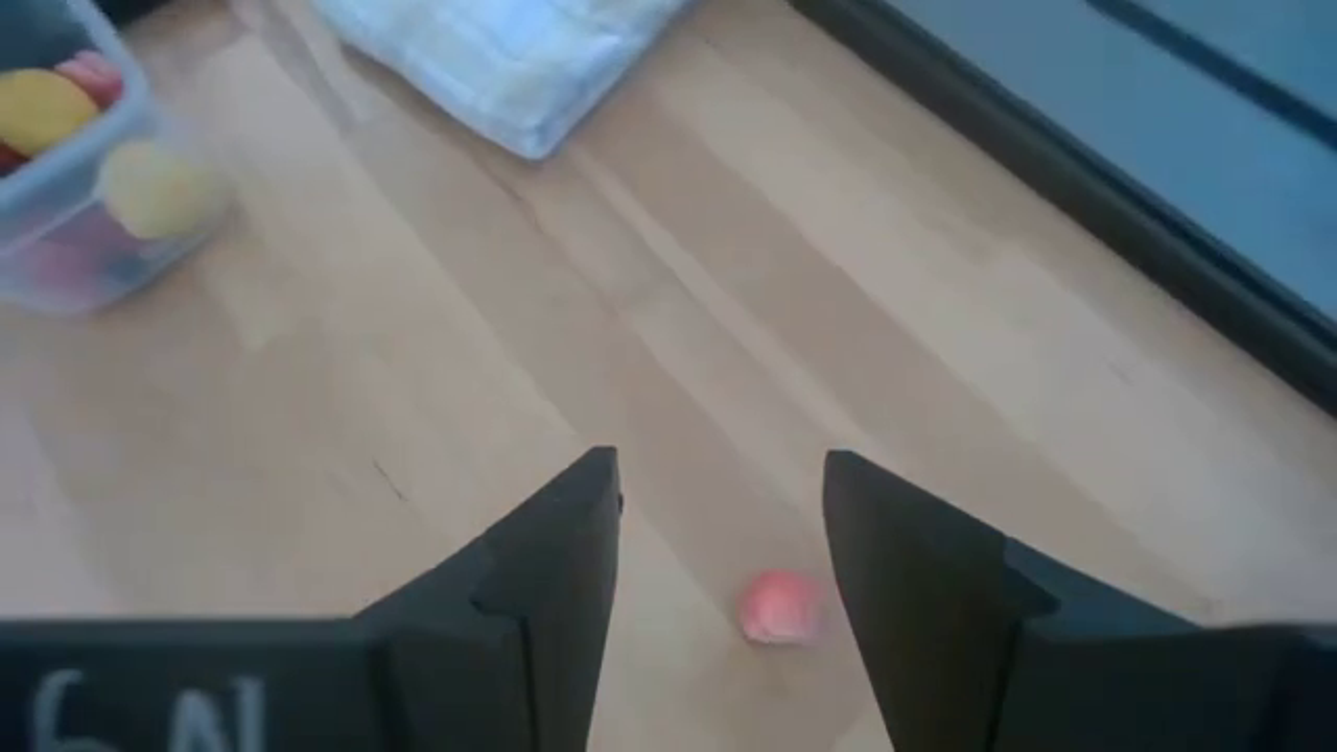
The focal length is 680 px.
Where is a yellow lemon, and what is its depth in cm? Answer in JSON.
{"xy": [163, 195], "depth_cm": 29.9}
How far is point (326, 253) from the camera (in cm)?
33.1
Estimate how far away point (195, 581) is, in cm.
27.5
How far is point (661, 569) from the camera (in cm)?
26.7
